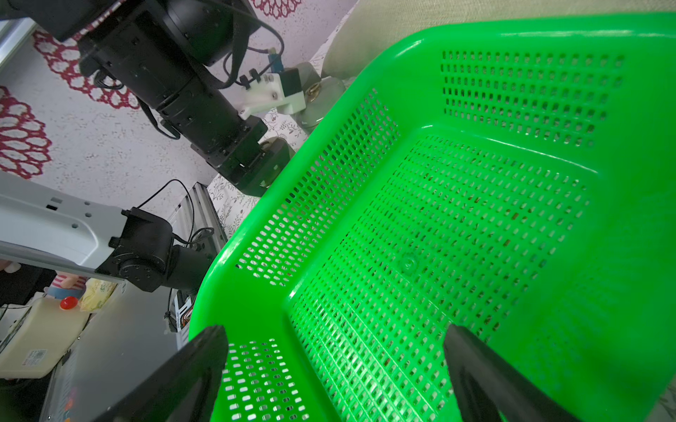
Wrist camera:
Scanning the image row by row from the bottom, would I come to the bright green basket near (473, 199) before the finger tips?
no

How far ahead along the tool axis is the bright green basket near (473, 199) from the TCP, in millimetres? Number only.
154

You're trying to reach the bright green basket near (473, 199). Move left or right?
right

